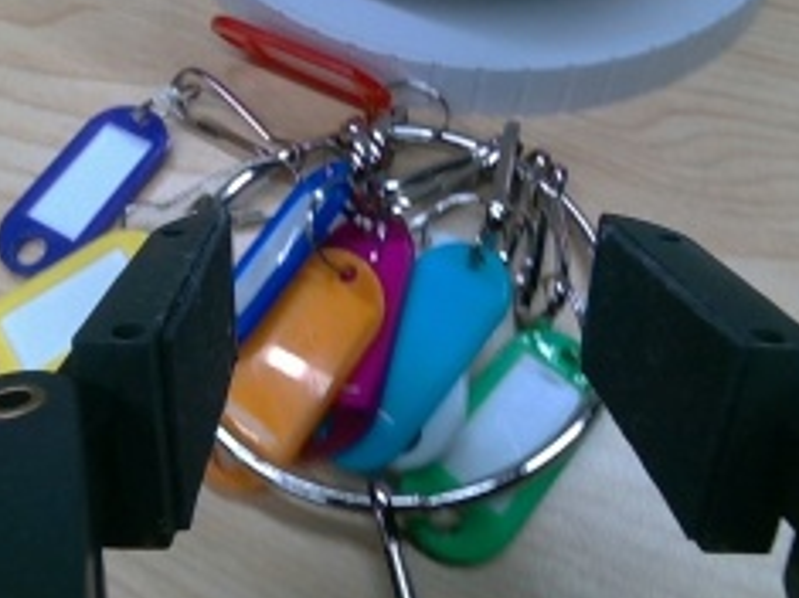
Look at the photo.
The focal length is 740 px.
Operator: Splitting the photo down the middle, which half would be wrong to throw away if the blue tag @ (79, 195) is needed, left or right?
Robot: Left
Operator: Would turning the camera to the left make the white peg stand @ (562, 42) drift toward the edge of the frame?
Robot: Yes
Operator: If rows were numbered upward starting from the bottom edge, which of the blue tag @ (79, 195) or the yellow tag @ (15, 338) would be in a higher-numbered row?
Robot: The blue tag
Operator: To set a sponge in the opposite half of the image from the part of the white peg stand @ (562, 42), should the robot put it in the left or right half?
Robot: Left
